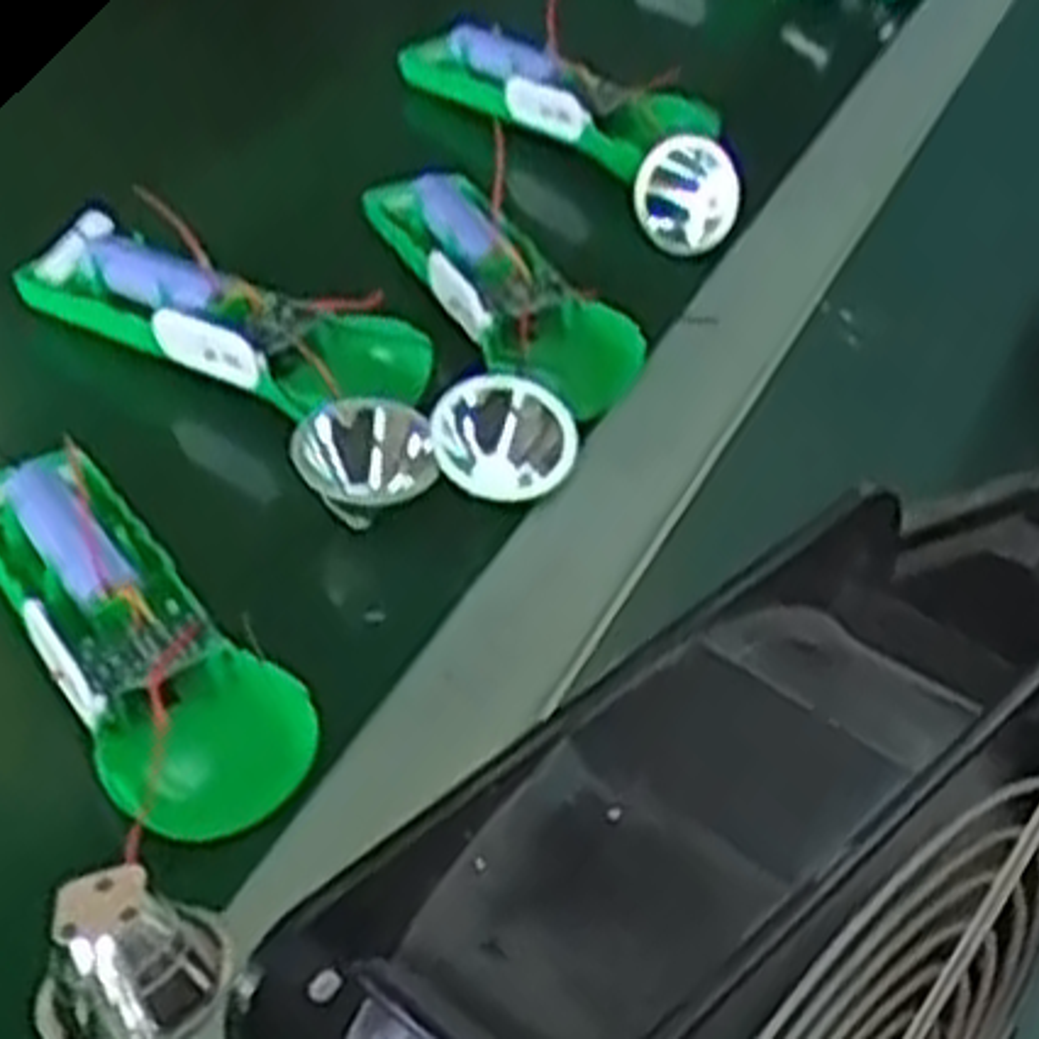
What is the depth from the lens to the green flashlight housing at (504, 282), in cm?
54.8
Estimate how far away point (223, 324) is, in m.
0.52
